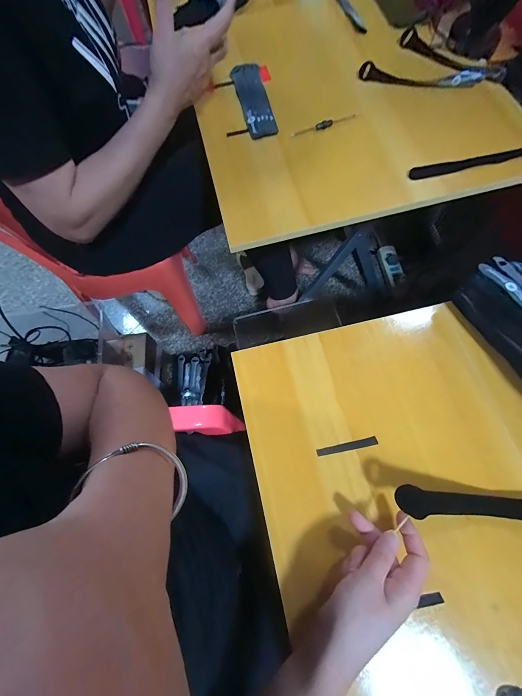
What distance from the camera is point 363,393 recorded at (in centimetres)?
36.1

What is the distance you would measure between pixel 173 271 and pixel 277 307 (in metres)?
0.31

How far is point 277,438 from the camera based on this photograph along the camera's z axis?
334 millimetres

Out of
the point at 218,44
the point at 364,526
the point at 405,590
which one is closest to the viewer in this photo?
the point at 405,590

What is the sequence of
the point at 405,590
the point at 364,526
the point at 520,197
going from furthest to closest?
the point at 520,197, the point at 364,526, the point at 405,590

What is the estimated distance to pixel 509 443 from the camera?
0.32 metres

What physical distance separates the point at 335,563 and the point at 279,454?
0.416ft

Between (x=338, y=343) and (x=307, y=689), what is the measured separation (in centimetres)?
34.9

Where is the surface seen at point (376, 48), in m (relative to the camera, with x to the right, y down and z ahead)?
(0.253, -0.640, 0.721)

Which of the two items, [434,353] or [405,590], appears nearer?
[405,590]

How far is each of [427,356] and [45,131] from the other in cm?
71.9

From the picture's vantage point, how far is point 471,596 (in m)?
0.26

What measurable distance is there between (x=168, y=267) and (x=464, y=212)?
38.57 inches

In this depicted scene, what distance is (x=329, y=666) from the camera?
19.0 centimetres

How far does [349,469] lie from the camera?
0.32 m

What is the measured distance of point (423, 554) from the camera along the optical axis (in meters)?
0.24

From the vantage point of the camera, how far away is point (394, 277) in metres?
1.10

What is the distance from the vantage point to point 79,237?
1.663ft

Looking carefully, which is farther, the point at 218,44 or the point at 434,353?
the point at 218,44

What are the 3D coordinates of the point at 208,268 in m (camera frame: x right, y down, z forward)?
(-0.207, -0.287, 1.148)

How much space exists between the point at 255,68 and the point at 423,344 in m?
0.68

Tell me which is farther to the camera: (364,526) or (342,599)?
(364,526)

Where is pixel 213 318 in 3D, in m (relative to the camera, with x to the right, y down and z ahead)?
(-0.172, -0.087, 1.034)
